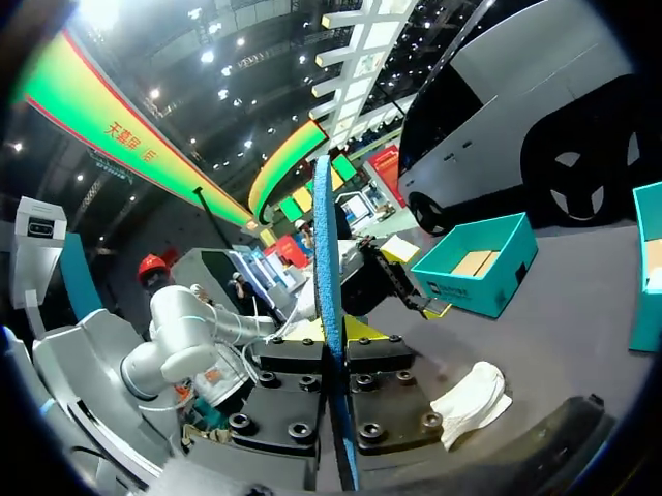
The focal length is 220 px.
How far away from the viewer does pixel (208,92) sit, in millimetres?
3875
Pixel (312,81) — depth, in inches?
214.5
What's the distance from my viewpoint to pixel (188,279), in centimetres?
428.6
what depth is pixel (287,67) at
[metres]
4.549
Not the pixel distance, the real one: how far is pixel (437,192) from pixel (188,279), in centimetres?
540.5
